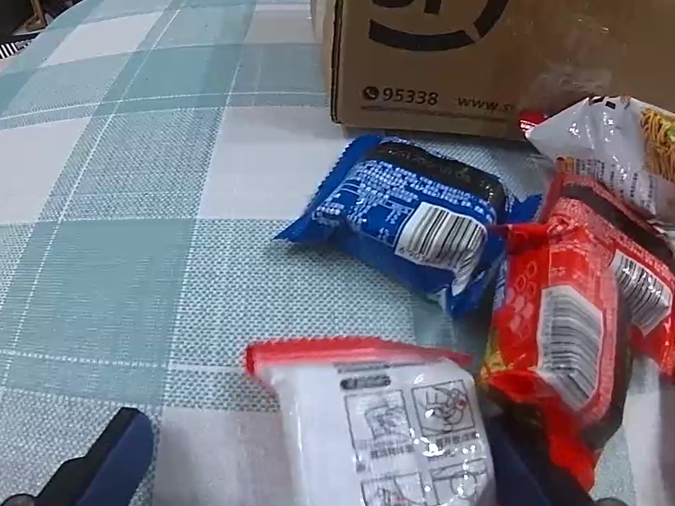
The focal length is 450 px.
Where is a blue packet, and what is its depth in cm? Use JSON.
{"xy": [414, 211], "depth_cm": 15.6}
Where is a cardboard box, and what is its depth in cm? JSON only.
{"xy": [455, 16], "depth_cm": 16.1}
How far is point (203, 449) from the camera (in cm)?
13.8
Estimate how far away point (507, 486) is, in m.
0.096
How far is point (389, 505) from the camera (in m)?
0.098
